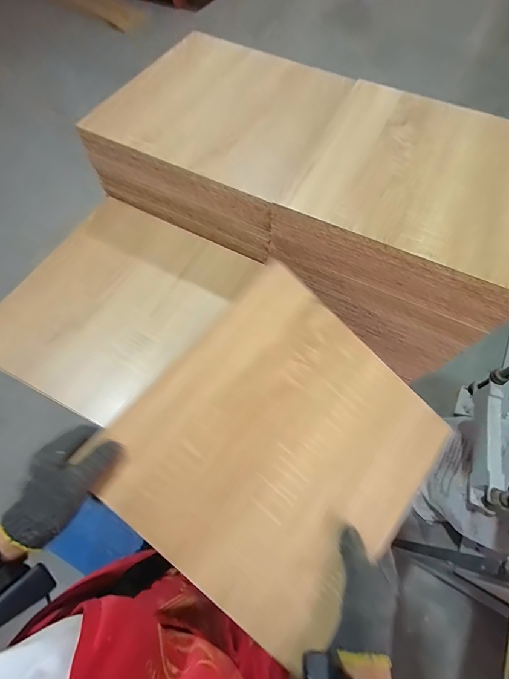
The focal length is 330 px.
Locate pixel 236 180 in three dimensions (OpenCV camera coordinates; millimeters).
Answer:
(-28, -242, 511)

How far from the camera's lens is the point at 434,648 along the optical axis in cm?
113.4

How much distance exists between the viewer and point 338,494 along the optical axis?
0.426m

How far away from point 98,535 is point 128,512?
95.2 cm

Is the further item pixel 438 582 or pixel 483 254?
pixel 438 582

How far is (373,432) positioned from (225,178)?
1.412 ft

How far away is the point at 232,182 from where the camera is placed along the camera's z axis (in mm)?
508

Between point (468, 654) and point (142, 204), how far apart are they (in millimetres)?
1636

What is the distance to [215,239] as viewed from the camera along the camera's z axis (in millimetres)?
623

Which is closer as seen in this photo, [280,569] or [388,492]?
[280,569]

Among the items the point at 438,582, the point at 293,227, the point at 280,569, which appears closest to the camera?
the point at 280,569

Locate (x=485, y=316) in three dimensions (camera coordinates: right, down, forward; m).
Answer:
(0.328, -0.033, 0.476)

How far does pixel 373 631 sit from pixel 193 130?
738 mm

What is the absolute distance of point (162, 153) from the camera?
0.531 meters

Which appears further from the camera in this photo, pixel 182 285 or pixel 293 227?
pixel 182 285

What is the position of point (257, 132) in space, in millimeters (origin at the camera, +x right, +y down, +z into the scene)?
(5, -344, 561)

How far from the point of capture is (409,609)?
1227 millimetres

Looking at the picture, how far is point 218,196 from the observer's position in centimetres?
53.2

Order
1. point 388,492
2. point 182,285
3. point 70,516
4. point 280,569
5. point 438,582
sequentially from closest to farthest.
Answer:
point 70,516 < point 280,569 < point 388,492 < point 182,285 < point 438,582

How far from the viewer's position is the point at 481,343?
1710mm

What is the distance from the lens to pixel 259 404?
438mm

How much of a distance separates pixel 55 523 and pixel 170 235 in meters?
0.482

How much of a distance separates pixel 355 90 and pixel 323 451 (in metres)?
0.639
